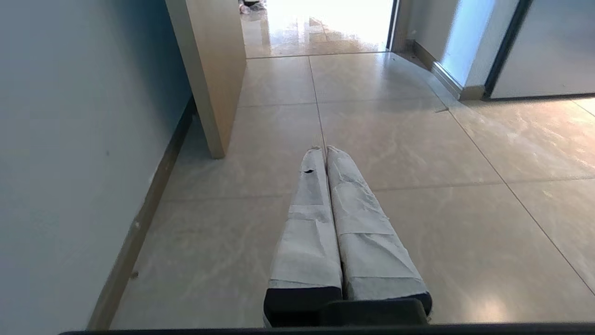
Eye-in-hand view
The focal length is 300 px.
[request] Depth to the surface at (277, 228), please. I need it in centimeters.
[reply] 91.4cm
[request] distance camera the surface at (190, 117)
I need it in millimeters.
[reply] 1419mm
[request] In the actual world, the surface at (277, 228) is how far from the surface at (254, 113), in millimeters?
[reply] 717mm
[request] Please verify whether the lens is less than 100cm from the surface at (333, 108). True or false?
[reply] False
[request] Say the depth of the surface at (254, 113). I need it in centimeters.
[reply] 145.0cm
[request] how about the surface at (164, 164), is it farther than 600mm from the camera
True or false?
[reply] True
